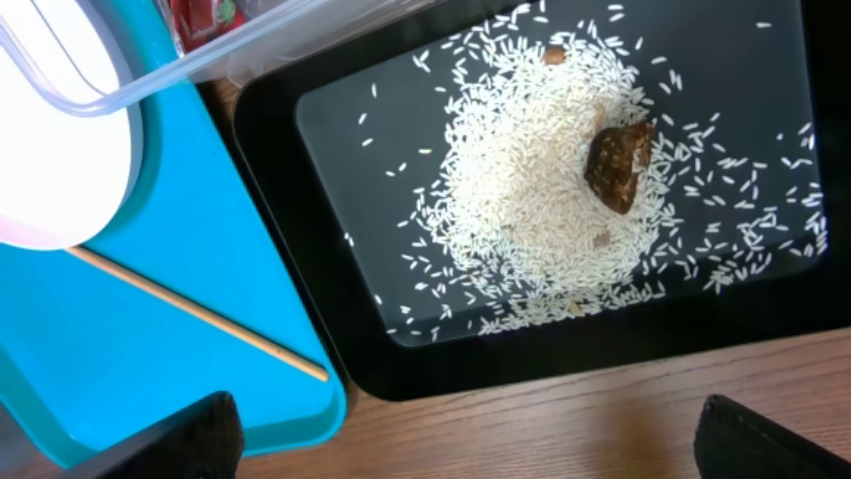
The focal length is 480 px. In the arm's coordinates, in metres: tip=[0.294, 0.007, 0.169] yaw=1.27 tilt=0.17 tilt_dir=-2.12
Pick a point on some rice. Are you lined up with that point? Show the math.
Rice: at (529, 203)
Going straight down, the gripper lands at: (521, 189)
Gap right in the image ≈ 0.004 m
Gap up in the image ≈ -0.007 m
Image right, in the arm's axes = (cos(yaw), sin(yaw)) = (cos(1.27), sin(1.27)) = (0.296, 0.955)
Image up, in the arm's axes = (-sin(yaw), cos(yaw)) = (-0.955, 0.296)
Move = gap right * image right + gap up * image up = 0.004 * (0.296, 0.955) + (-0.007) * (-0.955, 0.296) = (0.008, 0.002) m
Target = tip + move = (0.294, 0.007) + (0.008, 0.002) = (0.302, 0.009) m
Distance to move = sqrt(0.008^2 + 0.002^2) = 0.008 m
Lined up (within 0.02 m)? 0.008 < 0.02, so yes
